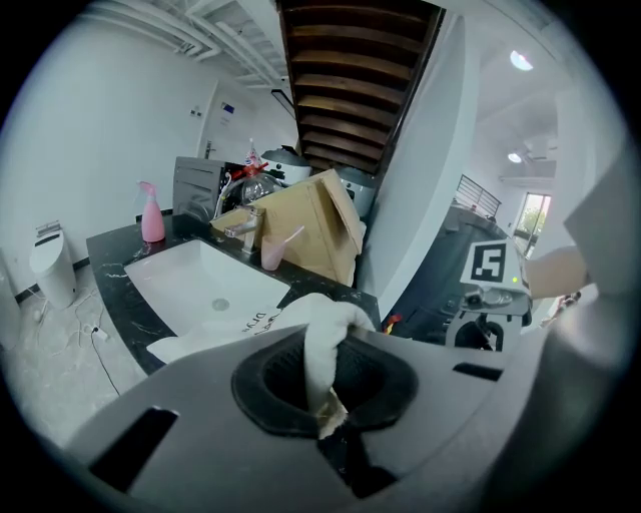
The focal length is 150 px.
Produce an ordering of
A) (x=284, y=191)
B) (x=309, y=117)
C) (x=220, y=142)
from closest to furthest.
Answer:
(x=284, y=191) → (x=309, y=117) → (x=220, y=142)

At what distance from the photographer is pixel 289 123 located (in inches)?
106.08

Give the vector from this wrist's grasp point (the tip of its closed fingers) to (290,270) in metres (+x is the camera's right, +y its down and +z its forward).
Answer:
(-0.103, 0.014, 0.413)

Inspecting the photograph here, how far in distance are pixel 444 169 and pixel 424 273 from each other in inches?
21.65

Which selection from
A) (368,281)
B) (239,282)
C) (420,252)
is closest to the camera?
(239,282)

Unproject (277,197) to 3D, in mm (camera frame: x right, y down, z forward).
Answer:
(-128, -170, 459)

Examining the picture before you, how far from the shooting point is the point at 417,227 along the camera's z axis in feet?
2.028

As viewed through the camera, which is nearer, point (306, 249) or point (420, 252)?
point (306, 249)

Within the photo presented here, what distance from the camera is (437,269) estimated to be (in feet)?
2.317

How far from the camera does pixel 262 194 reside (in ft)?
2.467

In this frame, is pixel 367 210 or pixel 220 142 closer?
pixel 367 210

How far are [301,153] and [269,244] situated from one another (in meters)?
2.382

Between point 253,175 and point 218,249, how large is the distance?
1.572 feet

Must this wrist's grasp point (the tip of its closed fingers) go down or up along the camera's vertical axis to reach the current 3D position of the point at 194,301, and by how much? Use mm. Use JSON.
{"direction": "down", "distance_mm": 115}

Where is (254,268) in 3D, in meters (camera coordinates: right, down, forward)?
(-0.208, 0.057, 0.476)

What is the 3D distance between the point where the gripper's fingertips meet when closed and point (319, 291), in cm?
36.1

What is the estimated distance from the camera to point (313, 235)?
47.6 centimetres

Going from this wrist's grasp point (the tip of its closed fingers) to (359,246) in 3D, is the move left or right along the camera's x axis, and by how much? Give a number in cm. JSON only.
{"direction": "right", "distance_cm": 12.4}

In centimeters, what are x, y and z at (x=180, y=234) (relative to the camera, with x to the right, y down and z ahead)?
(-54.9, -6.3, 48.0)

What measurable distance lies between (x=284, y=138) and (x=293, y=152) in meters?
2.209

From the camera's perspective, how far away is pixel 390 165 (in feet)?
6.226

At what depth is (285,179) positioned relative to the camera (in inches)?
53.53

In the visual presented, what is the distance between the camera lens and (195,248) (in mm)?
498

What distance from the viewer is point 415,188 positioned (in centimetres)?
77.2

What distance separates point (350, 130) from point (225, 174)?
169.8 cm

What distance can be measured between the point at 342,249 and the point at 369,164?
2.092m

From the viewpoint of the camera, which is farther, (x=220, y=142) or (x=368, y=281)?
(x=220, y=142)
